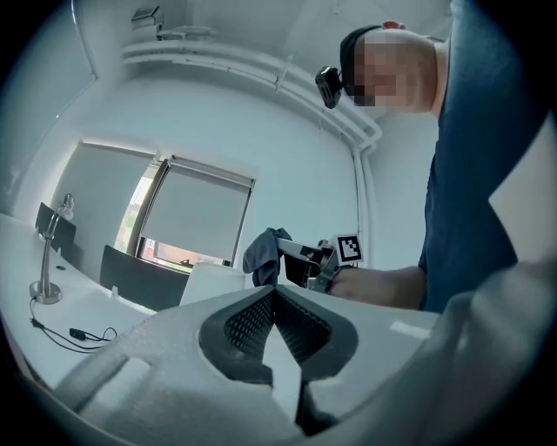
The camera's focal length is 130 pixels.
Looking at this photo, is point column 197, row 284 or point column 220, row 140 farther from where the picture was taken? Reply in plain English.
Point column 220, row 140 is deeper.

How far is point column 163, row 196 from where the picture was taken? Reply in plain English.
Its depth is about 81.3cm.

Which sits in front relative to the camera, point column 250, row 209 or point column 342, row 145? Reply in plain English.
Should be point column 250, row 209.

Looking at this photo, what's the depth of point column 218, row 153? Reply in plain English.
Approximately 84.3cm.

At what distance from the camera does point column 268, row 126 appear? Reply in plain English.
Point column 268, row 126 sits about 106.6cm away.

